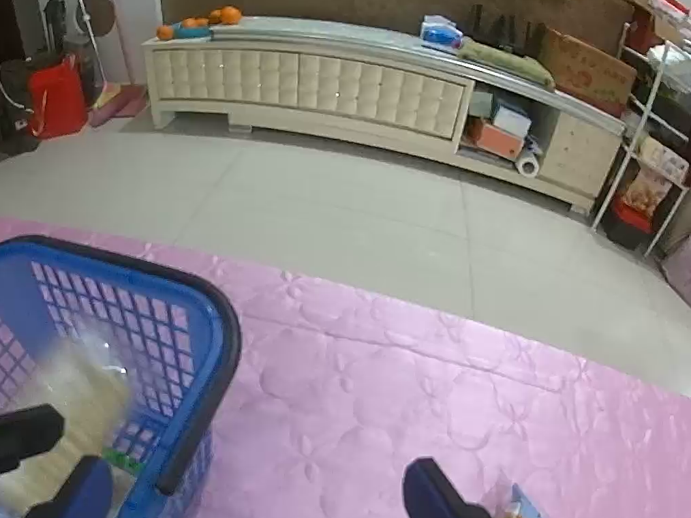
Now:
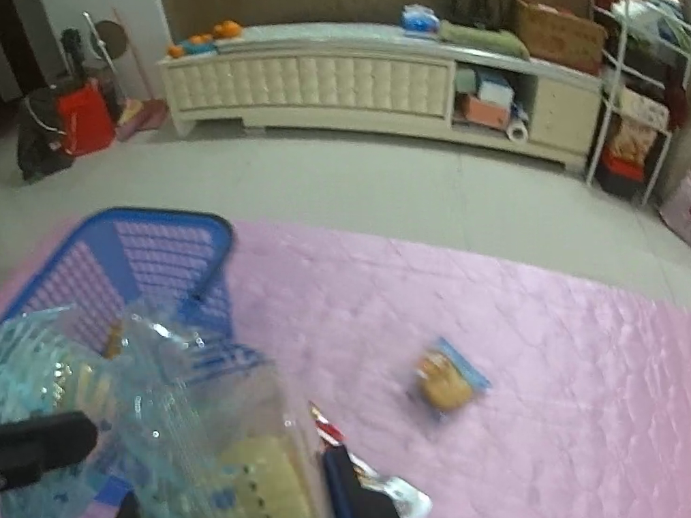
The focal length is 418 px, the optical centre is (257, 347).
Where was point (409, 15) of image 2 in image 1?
[430, 25]
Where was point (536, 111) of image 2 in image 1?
[551, 146]
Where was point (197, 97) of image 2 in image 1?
[181, 86]
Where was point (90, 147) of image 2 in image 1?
[59, 130]
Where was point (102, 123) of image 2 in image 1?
[75, 105]
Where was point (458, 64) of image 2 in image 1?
[476, 84]
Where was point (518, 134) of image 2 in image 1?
[528, 168]
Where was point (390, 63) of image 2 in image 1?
[403, 74]
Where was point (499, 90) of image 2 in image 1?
[516, 119]
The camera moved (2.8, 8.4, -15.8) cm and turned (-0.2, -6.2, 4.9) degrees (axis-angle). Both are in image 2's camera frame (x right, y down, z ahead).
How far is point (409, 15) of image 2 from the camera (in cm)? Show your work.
Match in image 1: (430, 25)
Lens distortion: too large to triangulate
Depth by eye: about 106.0 cm
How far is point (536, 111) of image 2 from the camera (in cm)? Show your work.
Match in image 1: (551, 146)
Lens distortion: too large to triangulate
Depth by eye: about 106.6 cm
